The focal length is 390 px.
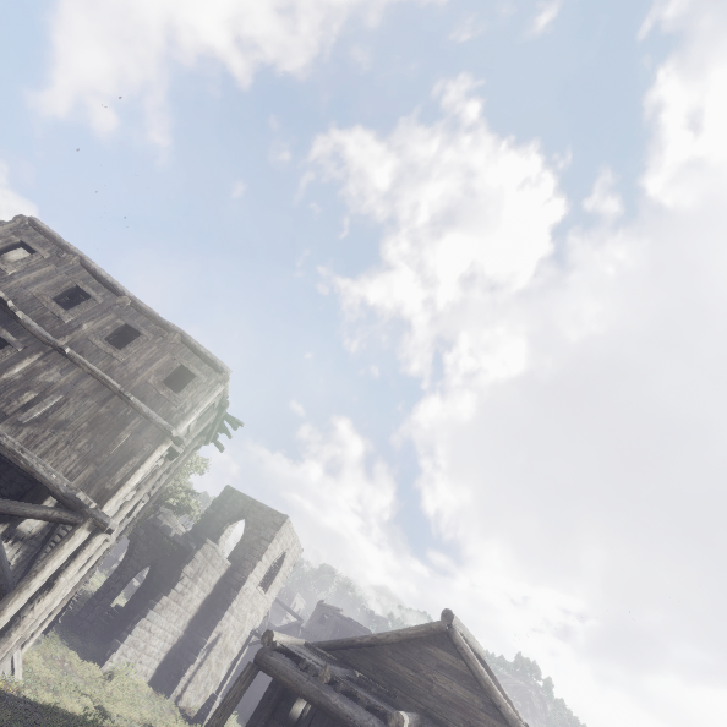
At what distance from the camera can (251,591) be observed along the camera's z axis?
26598 millimetres

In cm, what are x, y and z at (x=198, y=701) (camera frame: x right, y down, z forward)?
(-1023, 2088, 2430)

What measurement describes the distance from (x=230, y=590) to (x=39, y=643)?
11031 mm

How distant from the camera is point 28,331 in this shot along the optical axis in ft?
38.4

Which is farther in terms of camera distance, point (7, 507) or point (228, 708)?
point (228, 708)

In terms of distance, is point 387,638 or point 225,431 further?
point 225,431

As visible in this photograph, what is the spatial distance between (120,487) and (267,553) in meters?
18.8

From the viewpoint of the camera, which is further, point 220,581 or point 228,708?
point 220,581

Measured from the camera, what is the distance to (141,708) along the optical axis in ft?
61.3

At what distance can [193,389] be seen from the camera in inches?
521

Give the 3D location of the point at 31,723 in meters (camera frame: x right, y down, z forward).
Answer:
(-9.14, 9.88, 10.68)

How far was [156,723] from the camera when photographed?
18.7m

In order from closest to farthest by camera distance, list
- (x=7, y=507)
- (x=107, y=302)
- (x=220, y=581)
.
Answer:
1. (x=7, y=507)
2. (x=107, y=302)
3. (x=220, y=581)

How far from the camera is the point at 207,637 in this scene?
2349 cm

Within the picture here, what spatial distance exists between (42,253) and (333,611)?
38240mm

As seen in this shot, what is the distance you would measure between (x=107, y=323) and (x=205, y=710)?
75.2 feet

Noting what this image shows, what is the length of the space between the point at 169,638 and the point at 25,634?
12.5 metres

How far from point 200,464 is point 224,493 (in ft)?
9.76

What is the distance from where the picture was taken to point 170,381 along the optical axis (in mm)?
15108

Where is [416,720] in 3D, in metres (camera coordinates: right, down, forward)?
(1.44, 9.90, 11.11)

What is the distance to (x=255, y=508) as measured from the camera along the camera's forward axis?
29.2 m

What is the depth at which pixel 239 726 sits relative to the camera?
28.5 m

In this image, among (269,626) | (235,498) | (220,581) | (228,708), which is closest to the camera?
(228,708)
